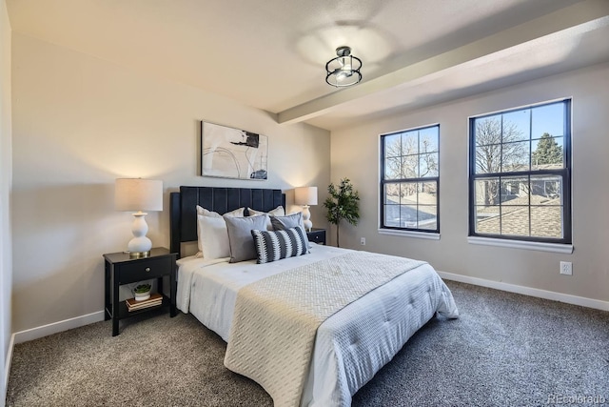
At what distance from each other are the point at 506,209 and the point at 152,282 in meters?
4.19

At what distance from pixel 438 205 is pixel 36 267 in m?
4.42

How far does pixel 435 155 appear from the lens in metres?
3.71

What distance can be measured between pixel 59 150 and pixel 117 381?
191cm

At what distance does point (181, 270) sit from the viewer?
247cm

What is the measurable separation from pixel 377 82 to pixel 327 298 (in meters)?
2.26

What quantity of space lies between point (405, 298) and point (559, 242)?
2285 mm

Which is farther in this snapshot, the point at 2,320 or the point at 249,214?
the point at 249,214

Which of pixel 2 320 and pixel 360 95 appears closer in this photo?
pixel 2 320

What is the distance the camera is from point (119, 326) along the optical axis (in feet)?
7.43

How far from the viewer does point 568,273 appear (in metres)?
2.74

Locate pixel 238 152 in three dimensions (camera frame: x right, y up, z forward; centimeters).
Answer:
(-87, 67, 337)

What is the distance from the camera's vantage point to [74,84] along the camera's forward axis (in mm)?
2268

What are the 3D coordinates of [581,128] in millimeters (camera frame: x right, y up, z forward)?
(2855, 774, 2645)

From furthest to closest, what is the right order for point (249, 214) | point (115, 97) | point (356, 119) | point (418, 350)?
point (356, 119)
point (249, 214)
point (115, 97)
point (418, 350)

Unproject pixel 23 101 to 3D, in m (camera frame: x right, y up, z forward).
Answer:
(-2.24, 0.81, 2.05)

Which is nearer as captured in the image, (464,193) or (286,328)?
(286,328)

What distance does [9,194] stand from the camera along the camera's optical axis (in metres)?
1.85

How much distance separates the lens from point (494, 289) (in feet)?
10.3

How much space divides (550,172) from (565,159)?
0.17 meters

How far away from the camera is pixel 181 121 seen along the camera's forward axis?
9.55ft

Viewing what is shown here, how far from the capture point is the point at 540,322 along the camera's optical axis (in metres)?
2.32

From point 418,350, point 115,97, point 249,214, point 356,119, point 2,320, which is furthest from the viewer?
point 356,119
